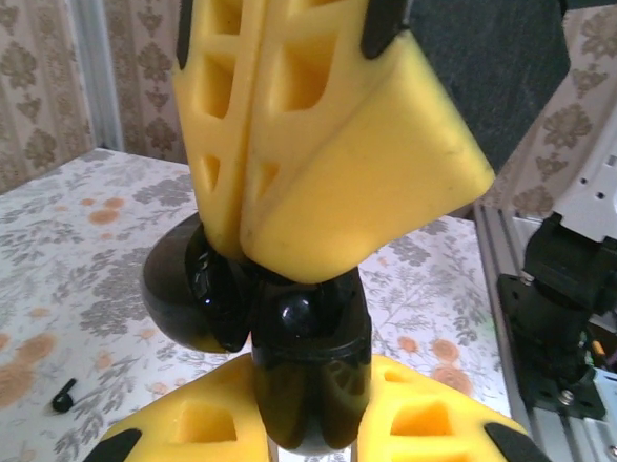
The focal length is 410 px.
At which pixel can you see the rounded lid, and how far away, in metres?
[180, 293], 0.065 metres

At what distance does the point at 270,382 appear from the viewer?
0.06 metres

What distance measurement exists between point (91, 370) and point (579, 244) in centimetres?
45.3

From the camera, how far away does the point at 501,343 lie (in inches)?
17.43

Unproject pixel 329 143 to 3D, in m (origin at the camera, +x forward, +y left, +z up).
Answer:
(0.050, -0.003, 0.011)

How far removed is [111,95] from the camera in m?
0.79

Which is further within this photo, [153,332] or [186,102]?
[153,332]

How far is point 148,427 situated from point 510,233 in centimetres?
68.1

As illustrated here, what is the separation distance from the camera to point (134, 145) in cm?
84.7

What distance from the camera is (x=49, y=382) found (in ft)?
1.15

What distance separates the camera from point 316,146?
51mm

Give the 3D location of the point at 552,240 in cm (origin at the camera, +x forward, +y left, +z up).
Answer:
(38.2, -22.8, -0.9)

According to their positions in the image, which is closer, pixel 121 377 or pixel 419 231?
pixel 121 377

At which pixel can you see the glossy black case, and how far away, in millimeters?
(311, 382), 61 millimeters

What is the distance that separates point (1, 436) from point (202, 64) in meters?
0.37

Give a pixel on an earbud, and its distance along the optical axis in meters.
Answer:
[295, 314], 0.070 meters

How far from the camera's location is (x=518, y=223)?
0.68 metres

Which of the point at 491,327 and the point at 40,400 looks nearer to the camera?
the point at 40,400

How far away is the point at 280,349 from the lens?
62 mm

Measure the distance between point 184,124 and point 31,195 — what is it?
0.67 m
